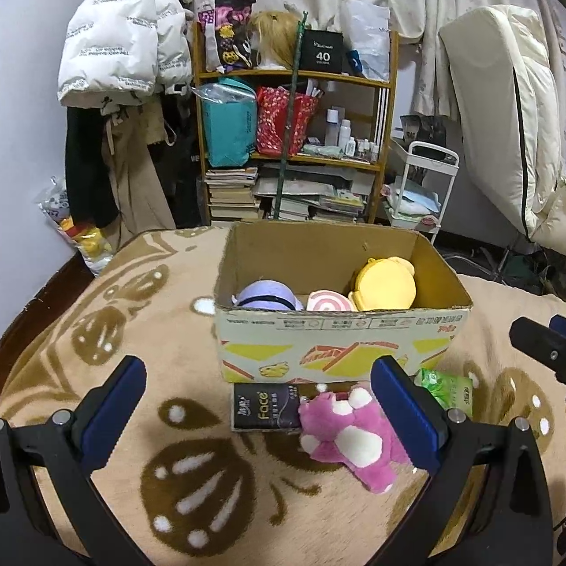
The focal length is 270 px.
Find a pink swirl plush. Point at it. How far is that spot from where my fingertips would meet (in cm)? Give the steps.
Where the fingertips would meet: pixel (258, 351), depth ≈ 13.1 cm
Pink swirl plush: pixel (329, 302), depth ≈ 28.1 cm
Forward = object depth − fingertip depth = 28.1 − 13.1 = 15.0 cm
Right of the fingertips ≈ 7.5 cm
Down from the fingertips ≈ -1.2 cm
Distance = √(forward² + right² + down²) = √(15.0² + 7.5² + (-1.2)²) = 16.8 cm
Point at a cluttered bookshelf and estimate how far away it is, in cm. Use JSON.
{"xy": [294, 147], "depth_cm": 88.7}
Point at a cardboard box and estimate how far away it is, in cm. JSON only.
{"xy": [334, 345], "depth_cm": 22.1}
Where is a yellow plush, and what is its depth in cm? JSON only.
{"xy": [386, 283], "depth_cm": 30.4}
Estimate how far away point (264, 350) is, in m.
0.226
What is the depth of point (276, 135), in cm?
85.7
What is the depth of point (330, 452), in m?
0.193
